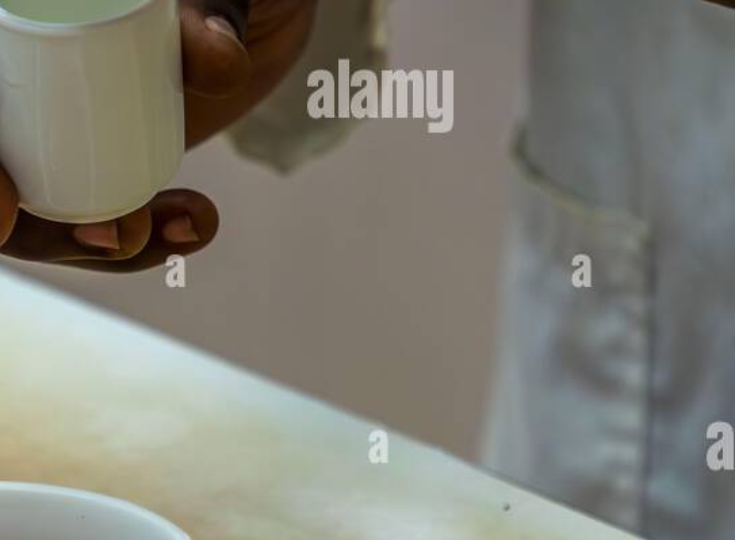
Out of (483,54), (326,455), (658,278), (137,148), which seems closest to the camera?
(137,148)

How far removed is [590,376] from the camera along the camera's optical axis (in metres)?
1.12

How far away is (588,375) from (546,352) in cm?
3

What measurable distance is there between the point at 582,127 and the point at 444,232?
932mm

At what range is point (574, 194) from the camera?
112cm

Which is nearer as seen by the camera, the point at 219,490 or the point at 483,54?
the point at 219,490

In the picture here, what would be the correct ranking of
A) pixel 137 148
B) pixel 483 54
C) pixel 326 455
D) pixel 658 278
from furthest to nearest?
pixel 483 54 → pixel 658 278 → pixel 326 455 → pixel 137 148

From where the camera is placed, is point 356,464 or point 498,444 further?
point 498,444

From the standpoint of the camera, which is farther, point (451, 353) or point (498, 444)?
point (451, 353)

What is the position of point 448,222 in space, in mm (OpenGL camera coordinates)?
(86, 50, -2025)

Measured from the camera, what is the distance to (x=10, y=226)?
0.70 metres

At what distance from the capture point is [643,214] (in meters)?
1.08

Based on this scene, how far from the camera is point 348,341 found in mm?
2137

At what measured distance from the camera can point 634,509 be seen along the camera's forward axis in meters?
1.12

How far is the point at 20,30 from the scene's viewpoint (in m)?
0.65

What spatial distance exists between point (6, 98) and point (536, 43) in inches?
20.3

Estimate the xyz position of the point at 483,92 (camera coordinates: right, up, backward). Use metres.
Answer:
(0.12, 0.18, -1.94)

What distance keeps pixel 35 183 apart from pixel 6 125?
0.02 m

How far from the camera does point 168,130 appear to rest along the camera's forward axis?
2.32 ft

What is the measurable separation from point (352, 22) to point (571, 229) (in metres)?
0.19

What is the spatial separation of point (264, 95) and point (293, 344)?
1257 millimetres

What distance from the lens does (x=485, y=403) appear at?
83.2 inches

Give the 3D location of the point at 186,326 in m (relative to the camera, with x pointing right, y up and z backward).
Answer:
(-0.21, -0.06, -2.21)
